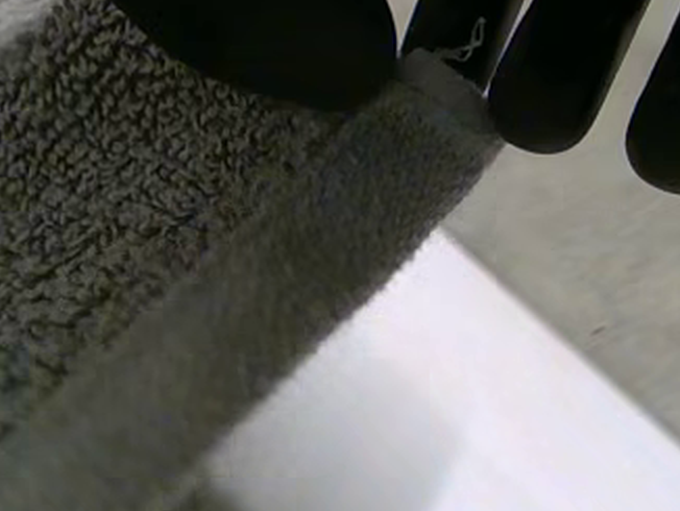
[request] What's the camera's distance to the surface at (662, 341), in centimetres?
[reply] 47.4 cm.
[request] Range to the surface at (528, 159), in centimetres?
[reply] 48.1 cm.
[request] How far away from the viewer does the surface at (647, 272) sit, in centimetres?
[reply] 46.8 cm.
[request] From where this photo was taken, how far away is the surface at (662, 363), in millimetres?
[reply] 477 mm.
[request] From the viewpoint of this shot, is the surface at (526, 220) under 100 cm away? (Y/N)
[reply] Y.
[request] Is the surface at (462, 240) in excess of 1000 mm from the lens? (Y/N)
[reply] N.
